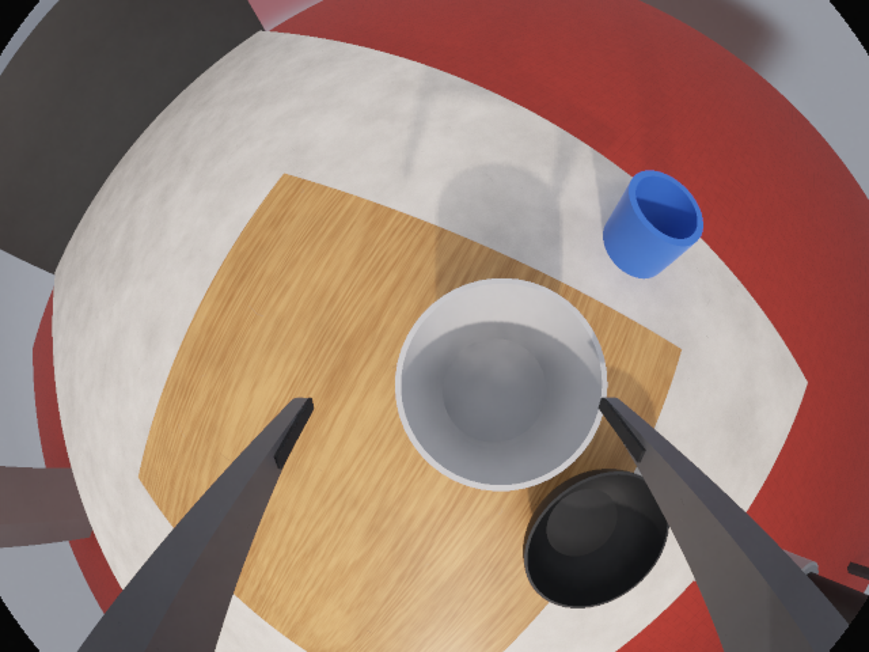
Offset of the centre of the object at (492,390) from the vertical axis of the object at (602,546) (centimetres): 10.9 centimeters
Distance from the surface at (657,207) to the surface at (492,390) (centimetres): 18.0 centimeters
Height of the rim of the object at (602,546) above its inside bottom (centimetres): 3.8 centimeters
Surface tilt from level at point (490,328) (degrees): 82°
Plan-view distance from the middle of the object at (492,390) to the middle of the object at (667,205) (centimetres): 15.4 centimeters
